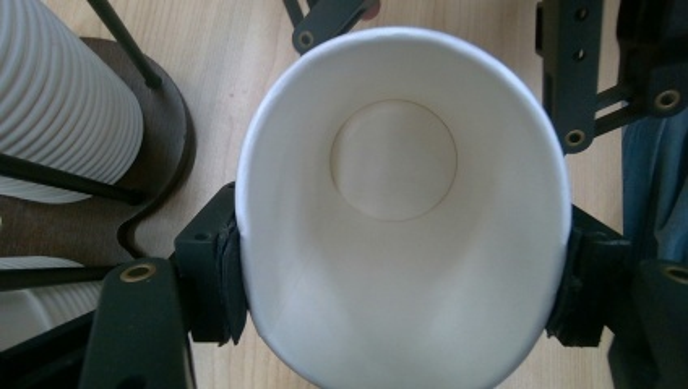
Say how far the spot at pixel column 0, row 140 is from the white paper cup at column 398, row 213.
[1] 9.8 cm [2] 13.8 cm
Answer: 2
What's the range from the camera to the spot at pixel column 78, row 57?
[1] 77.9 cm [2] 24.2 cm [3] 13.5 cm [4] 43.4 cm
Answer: 3
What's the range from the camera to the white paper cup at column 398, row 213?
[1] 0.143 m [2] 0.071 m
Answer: 1
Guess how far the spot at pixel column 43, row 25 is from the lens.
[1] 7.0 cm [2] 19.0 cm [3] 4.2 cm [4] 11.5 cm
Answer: 4
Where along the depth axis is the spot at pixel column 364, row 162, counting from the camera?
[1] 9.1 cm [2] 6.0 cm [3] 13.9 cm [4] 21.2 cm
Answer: 3
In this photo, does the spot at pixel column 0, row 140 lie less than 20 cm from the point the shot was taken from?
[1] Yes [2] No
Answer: 1
